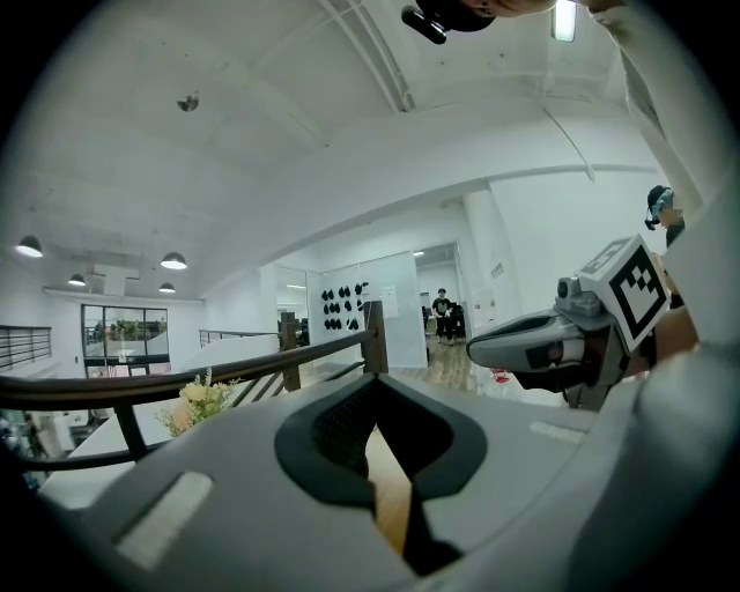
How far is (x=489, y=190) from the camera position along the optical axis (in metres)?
1.248

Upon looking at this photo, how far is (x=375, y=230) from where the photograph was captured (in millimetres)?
3794

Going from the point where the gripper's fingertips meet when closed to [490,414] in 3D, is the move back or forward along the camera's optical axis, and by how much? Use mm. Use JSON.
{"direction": "back", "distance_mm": 58}

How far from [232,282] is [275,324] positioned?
1.558 meters

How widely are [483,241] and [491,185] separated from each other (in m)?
1.034

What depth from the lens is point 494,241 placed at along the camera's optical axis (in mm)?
1564

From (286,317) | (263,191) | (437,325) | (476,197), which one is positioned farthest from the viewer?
(437,325)

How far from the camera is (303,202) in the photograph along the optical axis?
82.26 inches

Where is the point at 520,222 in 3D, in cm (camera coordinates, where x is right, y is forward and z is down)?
(115.6, 107.4, -54.6)

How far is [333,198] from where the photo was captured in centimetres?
185.5

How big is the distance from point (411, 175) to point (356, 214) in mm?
657

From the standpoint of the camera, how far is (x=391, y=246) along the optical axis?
11.899 ft

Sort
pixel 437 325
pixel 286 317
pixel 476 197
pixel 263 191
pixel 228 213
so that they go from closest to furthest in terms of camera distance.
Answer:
pixel 476 197 < pixel 286 317 < pixel 263 191 < pixel 228 213 < pixel 437 325

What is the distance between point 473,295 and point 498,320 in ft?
1.563

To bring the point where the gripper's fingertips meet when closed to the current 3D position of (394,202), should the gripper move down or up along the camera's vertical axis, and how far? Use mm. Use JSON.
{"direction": "up", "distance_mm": 889}

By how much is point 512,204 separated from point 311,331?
431.0 cm

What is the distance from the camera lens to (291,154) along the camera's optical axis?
215.0 centimetres

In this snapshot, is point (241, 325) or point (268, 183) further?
point (241, 325)

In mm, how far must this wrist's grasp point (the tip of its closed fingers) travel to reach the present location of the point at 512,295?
1688

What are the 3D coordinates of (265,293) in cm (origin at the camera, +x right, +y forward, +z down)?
(-207.2, 305.6, 1.8)

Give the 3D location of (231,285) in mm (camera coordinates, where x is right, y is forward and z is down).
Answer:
(-3312, 3450, -169)

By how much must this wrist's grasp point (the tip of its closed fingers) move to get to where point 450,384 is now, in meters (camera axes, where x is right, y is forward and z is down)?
(1.137, 2.186, 1.319)

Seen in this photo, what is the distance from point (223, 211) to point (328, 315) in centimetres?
343.7

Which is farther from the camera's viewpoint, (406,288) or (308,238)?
(406,288)

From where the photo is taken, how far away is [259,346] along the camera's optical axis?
200.4 cm

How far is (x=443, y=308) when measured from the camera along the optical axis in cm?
416.2

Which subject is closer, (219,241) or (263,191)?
(263,191)
